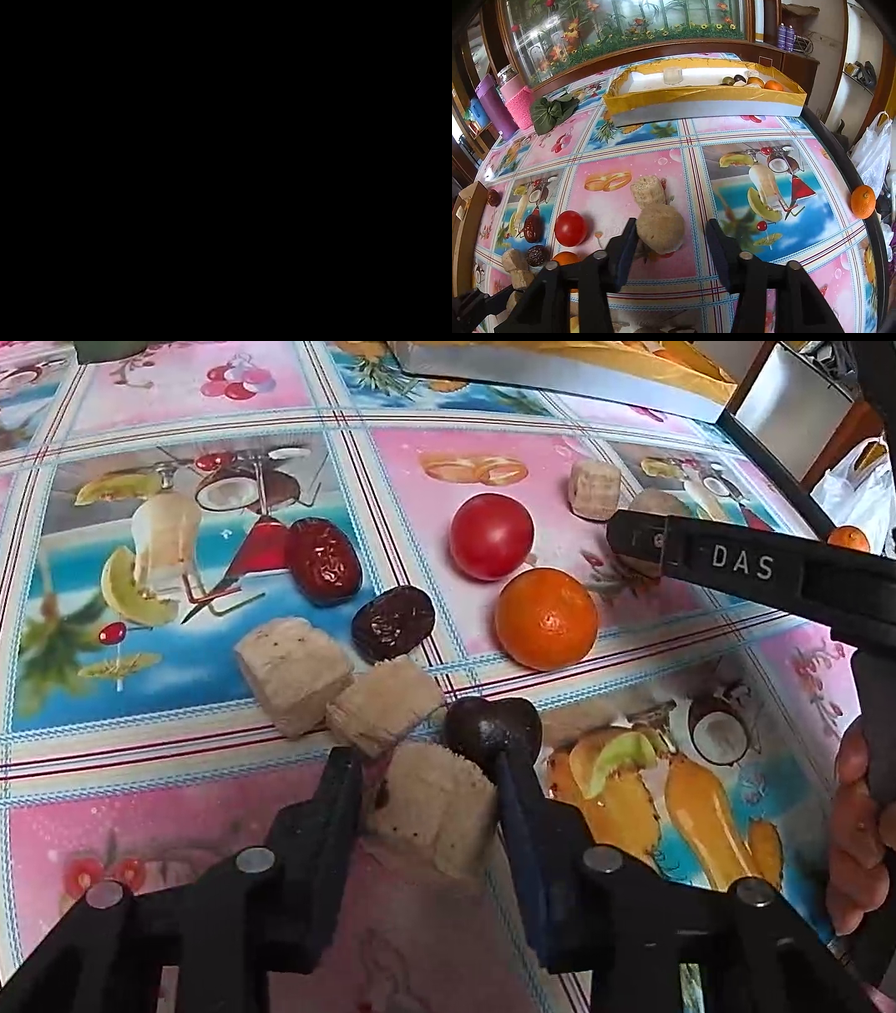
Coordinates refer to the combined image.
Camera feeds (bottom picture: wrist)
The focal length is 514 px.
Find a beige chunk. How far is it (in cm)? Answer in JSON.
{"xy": [432, 817], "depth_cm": 10.4}
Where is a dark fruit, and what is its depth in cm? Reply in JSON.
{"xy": [495, 724], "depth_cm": 12.8}
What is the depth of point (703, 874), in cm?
13.1
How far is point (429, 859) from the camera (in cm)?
10.0
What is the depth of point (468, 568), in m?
0.18
